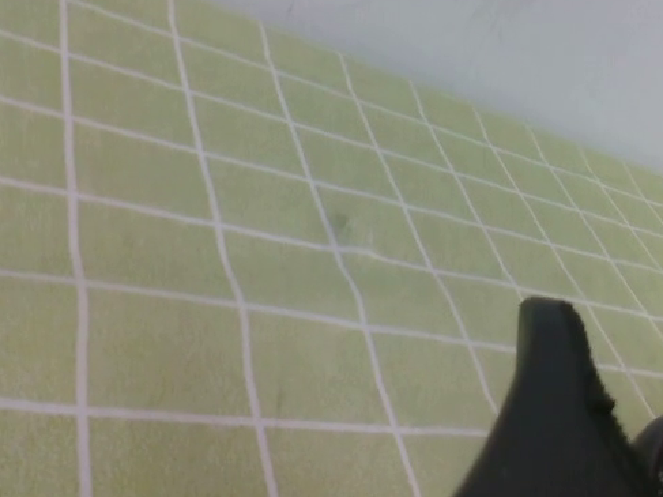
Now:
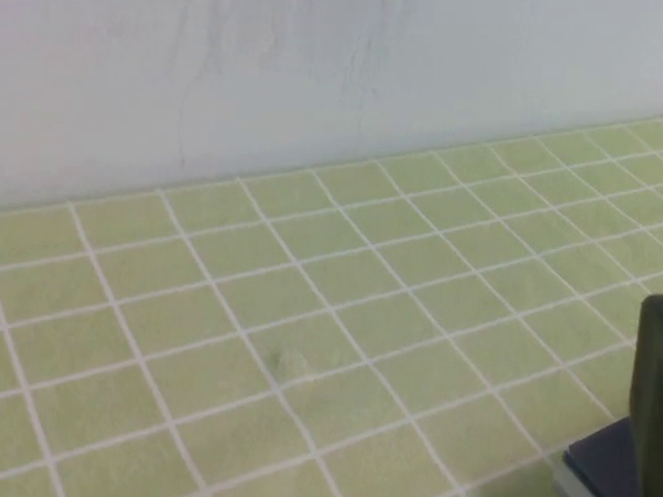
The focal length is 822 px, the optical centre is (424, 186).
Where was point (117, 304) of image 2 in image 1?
[190, 93]
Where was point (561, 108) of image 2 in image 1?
[655, 145]
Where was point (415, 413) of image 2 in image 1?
[474, 340]
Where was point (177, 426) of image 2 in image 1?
[224, 231]
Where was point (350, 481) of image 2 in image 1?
[394, 372]
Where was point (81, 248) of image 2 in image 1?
[166, 28]
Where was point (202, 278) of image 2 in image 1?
[281, 115]
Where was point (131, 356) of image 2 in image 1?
[192, 144]
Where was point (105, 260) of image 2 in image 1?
[188, 50]
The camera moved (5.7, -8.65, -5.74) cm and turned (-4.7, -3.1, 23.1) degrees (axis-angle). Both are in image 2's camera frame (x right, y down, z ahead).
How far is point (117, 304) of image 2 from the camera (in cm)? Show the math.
In image 1: (190, 93)
Lens distortion: small
With the camera's turn undone = (190, 93) rotated by (4.7, 3.1, -23.1) degrees = (204, 118)
Disparity in y = 118 − 304 = -186 px
Pixels from centre = 118 − 186 = -68 px
Depth = (focal length × move down − pixels from centre × move ahead) ÷ disparity = (822 × (-8.65) − (-68) × (-5.74)) ÷ (-186) = (-7110.3 − 390.32) ÷ (-186) = -7500.62 ÷ (-186) = 40.3 cm
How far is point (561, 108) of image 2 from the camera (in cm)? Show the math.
In image 1: (655, 145)
Lens distortion: small
With the camera's turn undone = (655, 145) rotated by (4.7, 3.1, -23.1) degrees = (656, -22)
Disparity in y = -22 − 108 = -130 px
Pixels from centre = -22 − 186 = -208 px
Depth = (focal length × move down − pixels from centre × move ahead) ÷ disparity = (822 × (-8.65) − (-208) × (-5.74)) ÷ (-130) = (-7110.3 − 1193.92) ÷ (-130) = -8304.22 ÷ (-130) = 63.9 cm
